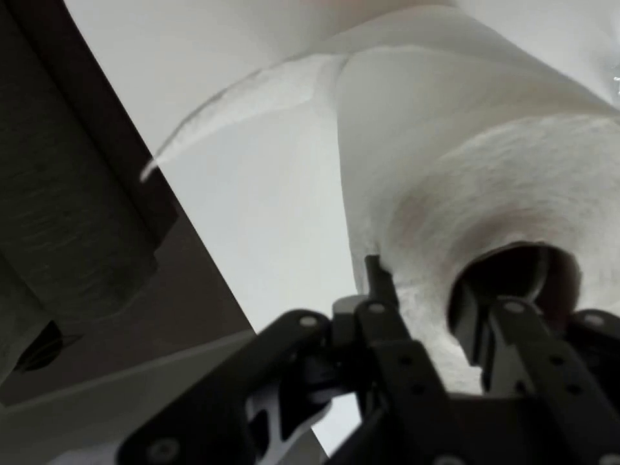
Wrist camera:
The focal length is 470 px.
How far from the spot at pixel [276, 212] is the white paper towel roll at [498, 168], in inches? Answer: 13.1in
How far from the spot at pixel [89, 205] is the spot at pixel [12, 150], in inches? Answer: 5.6in
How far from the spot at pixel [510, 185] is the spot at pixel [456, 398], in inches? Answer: 2.7in
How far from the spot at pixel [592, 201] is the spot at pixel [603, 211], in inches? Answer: 0.2in
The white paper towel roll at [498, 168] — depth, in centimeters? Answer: 13.3cm
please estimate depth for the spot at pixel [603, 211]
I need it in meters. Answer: 0.139m
